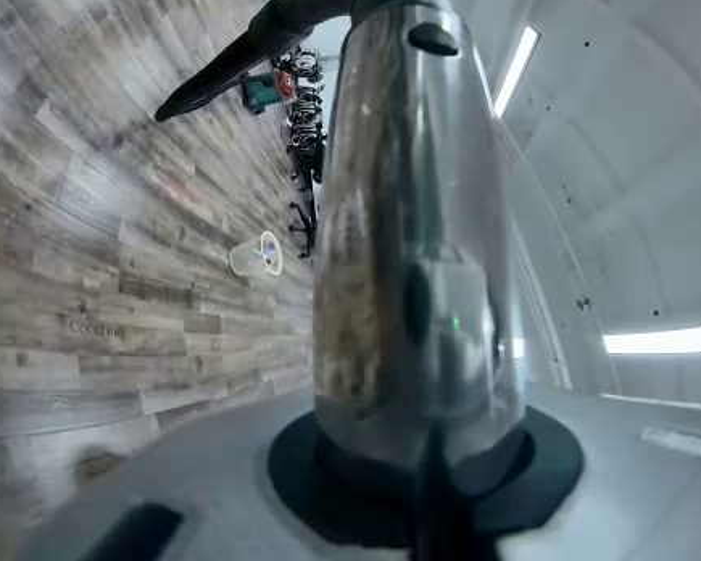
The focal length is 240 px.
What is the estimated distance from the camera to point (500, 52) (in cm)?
223.9

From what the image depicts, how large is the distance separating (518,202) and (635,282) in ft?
6.960

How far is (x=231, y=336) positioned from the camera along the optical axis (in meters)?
1.324

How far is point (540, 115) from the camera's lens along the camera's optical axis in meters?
2.293

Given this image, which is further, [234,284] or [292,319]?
[292,319]

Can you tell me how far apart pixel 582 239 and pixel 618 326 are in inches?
52.14

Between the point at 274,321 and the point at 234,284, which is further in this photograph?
the point at 274,321

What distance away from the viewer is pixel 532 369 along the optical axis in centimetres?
277.4

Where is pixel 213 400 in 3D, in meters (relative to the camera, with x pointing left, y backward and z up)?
(0.636, -1.059, -0.546)

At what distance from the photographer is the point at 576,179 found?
7.139 feet

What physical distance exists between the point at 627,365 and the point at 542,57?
425.6 cm

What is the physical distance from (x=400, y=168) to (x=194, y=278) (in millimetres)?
1317

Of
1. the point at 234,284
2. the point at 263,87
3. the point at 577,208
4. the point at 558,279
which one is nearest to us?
the point at 234,284

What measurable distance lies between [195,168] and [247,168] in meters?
0.694

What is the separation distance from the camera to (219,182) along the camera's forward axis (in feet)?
4.799

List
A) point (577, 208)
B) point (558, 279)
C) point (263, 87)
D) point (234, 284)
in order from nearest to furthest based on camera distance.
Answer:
point (234, 284)
point (263, 87)
point (577, 208)
point (558, 279)

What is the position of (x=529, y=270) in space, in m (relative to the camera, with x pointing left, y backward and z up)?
(-2.209, -2.534, 0.085)

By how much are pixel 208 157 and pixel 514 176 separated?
392.1cm

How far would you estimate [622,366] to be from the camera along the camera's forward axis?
1845mm

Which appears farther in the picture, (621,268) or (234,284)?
(621,268)

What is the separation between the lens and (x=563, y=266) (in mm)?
2544

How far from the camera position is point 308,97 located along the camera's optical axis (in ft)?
11.617

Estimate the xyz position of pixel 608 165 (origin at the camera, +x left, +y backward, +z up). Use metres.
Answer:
(-2.874, -1.609, 1.277)
